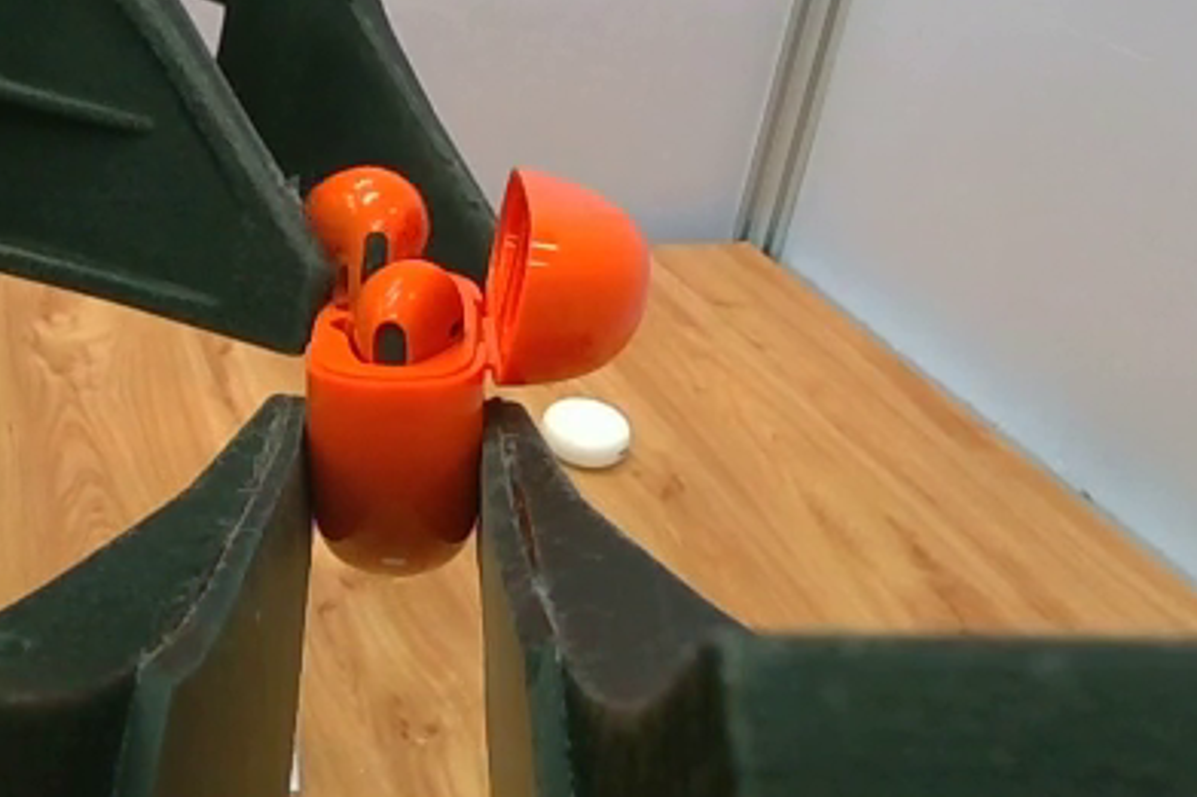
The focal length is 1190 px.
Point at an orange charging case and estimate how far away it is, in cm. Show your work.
Location: (392, 425)
Edges: (309, 372), (581, 372)
Size in the image = 581 - 309 = 272 px
Physical size ≈ 3.0 cm
Depth = focal length × physical size / size in the image = 1190 × 3.0 / 272 = 13.1 cm
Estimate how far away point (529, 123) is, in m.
0.88
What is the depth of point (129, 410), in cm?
63.4
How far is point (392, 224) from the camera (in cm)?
15.2
